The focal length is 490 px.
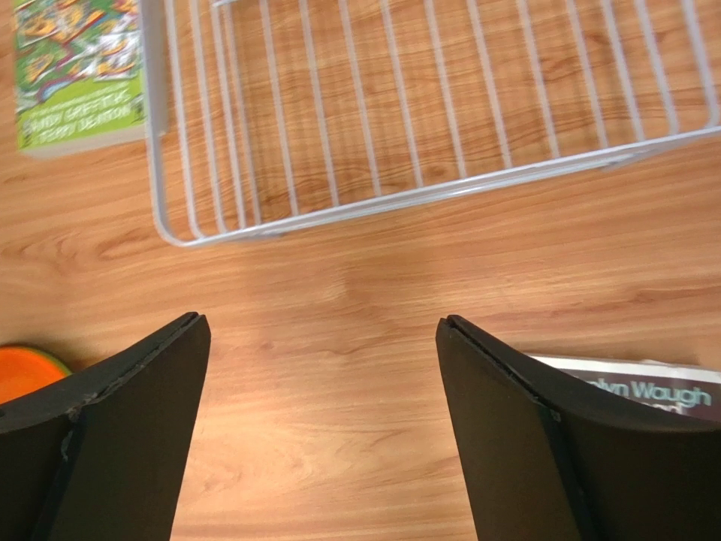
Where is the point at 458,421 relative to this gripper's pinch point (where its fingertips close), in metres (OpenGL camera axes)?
(0.039, -0.023, 0.018)

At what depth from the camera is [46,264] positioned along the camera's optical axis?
40.4 cm

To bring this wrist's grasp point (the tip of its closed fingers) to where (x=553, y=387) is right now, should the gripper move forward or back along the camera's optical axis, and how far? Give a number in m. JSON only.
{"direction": "back", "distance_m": 0.059}

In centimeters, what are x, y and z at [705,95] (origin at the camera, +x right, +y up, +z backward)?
(22.7, 11.5, -33.7)

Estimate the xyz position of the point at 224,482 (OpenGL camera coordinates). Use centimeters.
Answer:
(-10.6, -16.5, -36.8)

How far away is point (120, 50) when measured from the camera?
0.38m

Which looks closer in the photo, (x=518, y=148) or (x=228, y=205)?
(x=518, y=148)

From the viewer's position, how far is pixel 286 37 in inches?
15.11

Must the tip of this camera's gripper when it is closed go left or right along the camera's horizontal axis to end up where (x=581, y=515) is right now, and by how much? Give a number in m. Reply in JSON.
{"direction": "right", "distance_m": 0.044}

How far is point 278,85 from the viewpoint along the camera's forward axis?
382mm

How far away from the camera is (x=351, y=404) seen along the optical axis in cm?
35.8

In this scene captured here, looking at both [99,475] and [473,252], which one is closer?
[99,475]

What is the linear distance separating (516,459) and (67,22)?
0.47 metres

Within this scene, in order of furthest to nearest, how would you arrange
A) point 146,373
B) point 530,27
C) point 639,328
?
point 530,27 > point 639,328 > point 146,373

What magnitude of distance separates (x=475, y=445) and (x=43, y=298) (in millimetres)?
419

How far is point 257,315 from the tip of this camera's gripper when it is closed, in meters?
0.23

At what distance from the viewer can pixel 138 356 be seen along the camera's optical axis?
0.10 meters

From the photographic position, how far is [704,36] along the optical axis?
339 mm

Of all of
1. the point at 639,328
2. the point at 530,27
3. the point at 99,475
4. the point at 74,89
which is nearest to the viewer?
the point at 99,475

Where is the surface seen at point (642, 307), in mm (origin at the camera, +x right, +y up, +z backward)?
(185, -25, -334)

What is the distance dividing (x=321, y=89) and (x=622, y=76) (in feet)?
0.70

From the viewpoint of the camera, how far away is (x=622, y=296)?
0.34 m

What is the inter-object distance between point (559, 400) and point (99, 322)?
15.83 inches

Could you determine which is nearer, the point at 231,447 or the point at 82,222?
the point at 231,447

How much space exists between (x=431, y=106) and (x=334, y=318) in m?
0.17

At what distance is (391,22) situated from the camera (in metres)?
0.37

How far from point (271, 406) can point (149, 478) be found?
274mm
